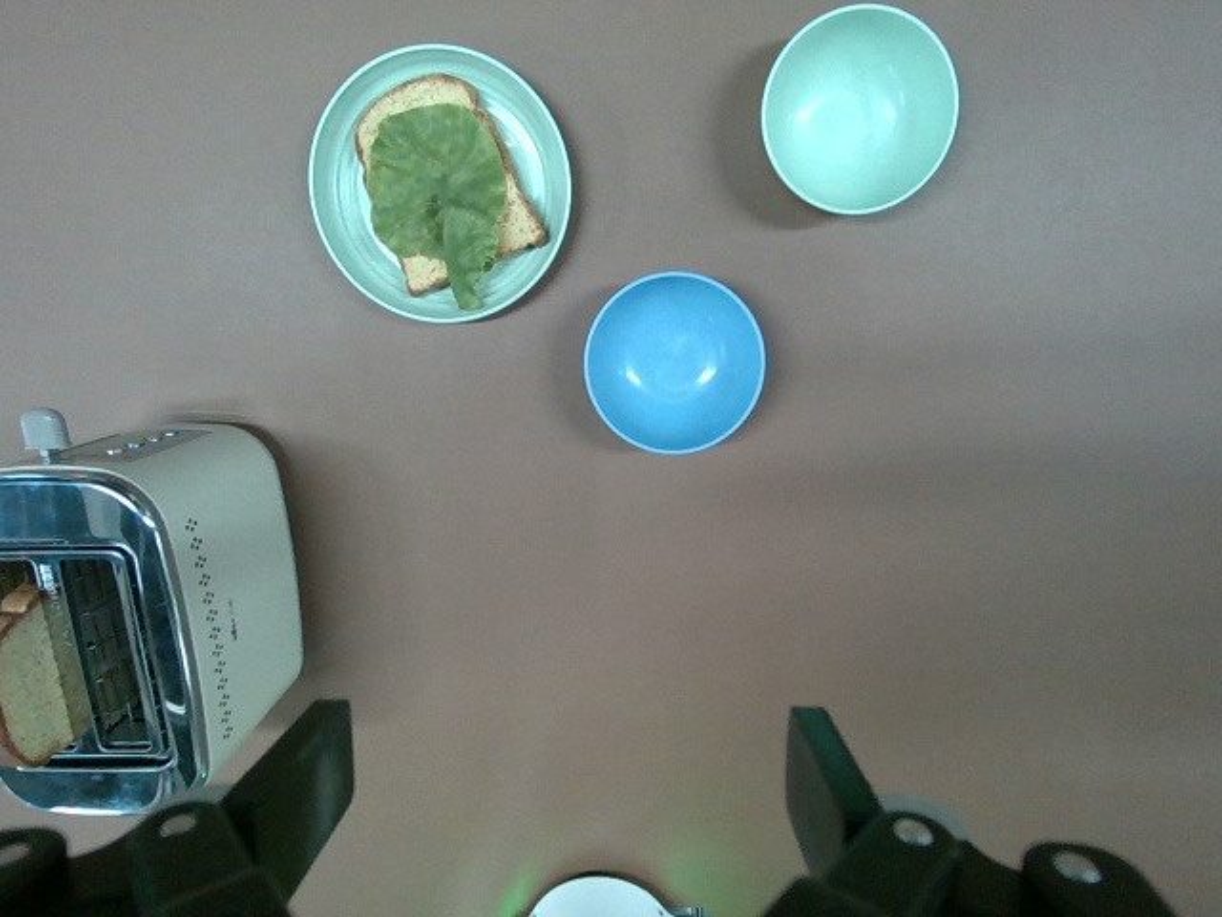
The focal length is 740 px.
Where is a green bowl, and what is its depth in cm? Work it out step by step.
Location: (860, 113)
Opposite edges: (762, 108), (957, 108)
Apparent span = 957 - 762 = 195 px
Actual span ~ 13.3 cm
Distance from the camera = focal length * actual span / apparent span = 740 * 13.3 / 195 = 50.5 cm
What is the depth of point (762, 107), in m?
0.509
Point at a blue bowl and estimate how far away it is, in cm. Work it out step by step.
Location: (676, 362)
Opposite edges: (674, 272), (674, 453)
Apparent span = 453 - 272 = 181 px
Actual span ~ 13.6 cm
Distance from the camera = focal length * actual span / apparent span = 740 * 13.6 / 181 = 55.6 cm
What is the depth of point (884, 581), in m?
0.644
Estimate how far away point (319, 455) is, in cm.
63.0
